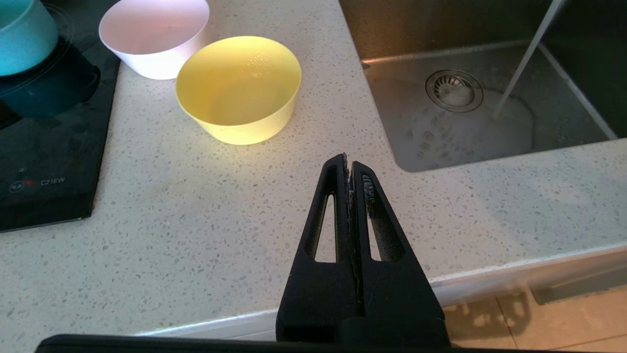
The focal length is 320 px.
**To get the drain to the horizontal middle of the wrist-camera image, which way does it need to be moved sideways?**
Left

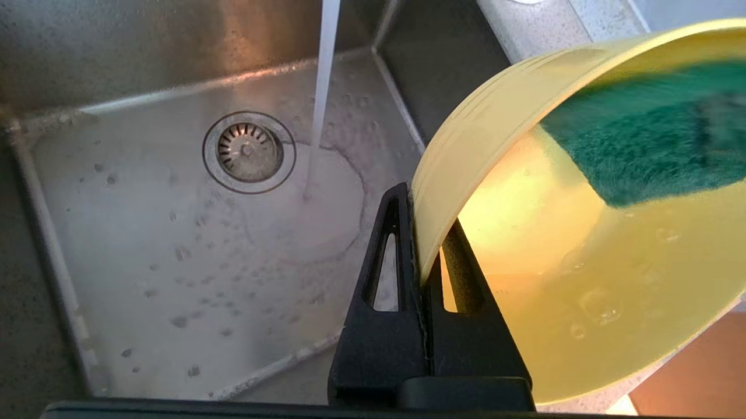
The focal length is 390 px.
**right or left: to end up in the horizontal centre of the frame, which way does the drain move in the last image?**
Right

